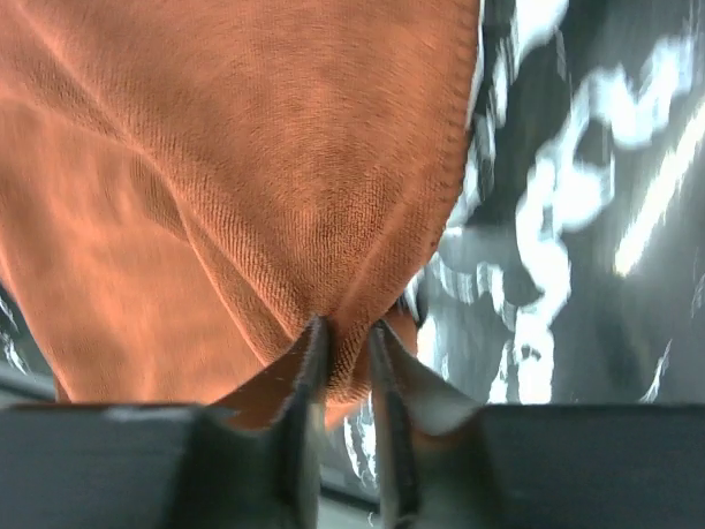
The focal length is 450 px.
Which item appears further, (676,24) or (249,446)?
(676,24)

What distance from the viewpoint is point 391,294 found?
0.14 meters

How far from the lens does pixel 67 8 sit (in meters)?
0.14

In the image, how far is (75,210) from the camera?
19.6 cm

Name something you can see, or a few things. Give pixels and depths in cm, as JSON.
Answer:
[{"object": "cloth", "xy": [267, 196], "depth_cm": 14.9}]

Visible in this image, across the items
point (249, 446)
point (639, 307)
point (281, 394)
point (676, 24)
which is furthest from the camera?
point (639, 307)

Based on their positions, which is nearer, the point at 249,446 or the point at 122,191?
the point at 249,446

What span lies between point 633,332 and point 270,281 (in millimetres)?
135

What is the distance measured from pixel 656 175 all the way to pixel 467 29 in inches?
2.85

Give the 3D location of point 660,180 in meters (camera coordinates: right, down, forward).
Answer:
(0.094, -0.026, 0.137)

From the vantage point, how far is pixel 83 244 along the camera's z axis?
0.20 m

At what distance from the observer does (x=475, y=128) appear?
14.3 centimetres

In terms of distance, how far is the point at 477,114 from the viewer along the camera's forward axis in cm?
14.0

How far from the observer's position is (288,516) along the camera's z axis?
0.06m

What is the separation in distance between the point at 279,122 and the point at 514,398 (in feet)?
0.50

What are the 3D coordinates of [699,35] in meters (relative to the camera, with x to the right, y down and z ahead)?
(0.089, -0.059, 0.116)

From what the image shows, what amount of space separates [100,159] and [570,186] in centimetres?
17.5

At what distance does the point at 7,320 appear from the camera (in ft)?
0.90
